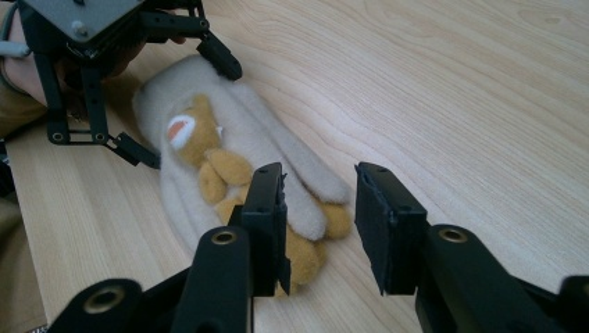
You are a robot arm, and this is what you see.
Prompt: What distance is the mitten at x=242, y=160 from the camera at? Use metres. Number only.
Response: 0.192

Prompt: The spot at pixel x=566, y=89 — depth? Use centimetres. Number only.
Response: 20.1

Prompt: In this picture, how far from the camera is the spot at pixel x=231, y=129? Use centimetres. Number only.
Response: 20.5

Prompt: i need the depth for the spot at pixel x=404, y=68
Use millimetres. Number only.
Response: 237

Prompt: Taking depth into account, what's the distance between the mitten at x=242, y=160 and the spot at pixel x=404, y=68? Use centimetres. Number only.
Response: 14.8

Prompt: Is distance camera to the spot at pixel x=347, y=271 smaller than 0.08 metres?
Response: nope

